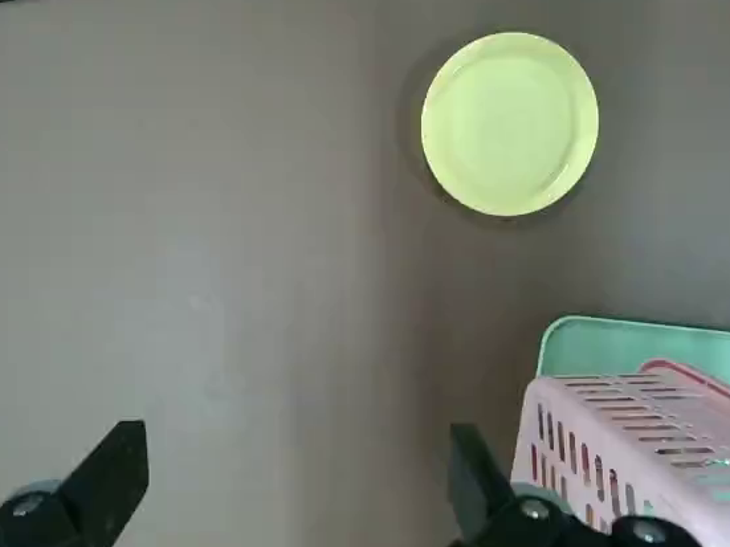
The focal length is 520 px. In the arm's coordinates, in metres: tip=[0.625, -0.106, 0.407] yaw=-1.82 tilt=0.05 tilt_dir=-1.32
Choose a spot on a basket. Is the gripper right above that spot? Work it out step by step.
Basket: pixel (653, 441)
Where the gripper would land: (311, 271)
Offset right in the image: about 0.223 m
Offset up in the image: about -0.083 m
Image right, in the arm's axes = (cos(yaw), sin(yaw)) = (cos(-1.82), sin(-1.82)) = (-0.247, -0.969)
Image up, in the arm's axes = (-sin(yaw), cos(yaw)) = (0.969, -0.247)
Move = offset right * image right + offset up * image up = 0.223 * (-0.247, -0.969) + (-0.083) * (0.969, -0.247) = (-0.136, -0.196) m
Target = tip + move = (0.625, -0.106) + (-0.136, -0.196) = (0.489, -0.302) m
Distance to move = sqrt((-0.136)^2 + (-0.196)^2) = 0.239 m
Lined up (within 0.02 m)? 0.239 >= 0.02, so no
